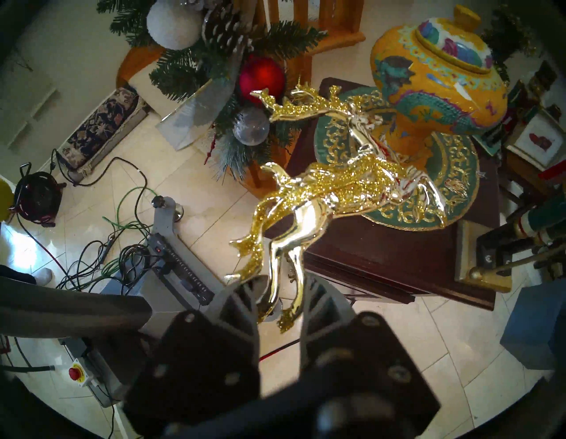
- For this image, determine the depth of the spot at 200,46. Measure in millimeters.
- 227 mm
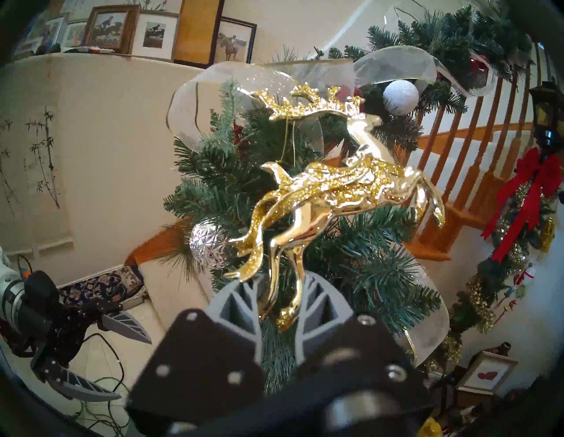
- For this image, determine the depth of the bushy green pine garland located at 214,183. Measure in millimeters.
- 236 mm
